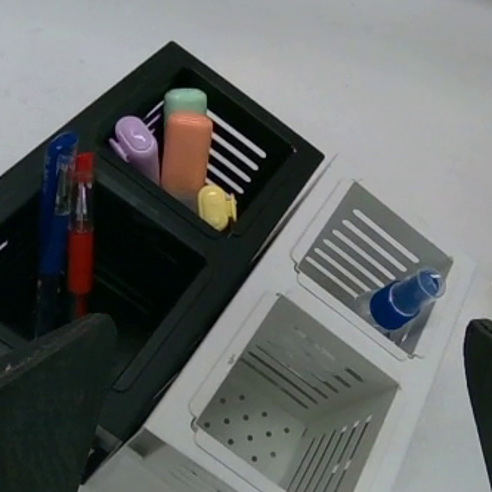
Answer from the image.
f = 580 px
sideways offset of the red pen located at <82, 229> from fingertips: Left: 9.4cm
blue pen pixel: <59, 212>
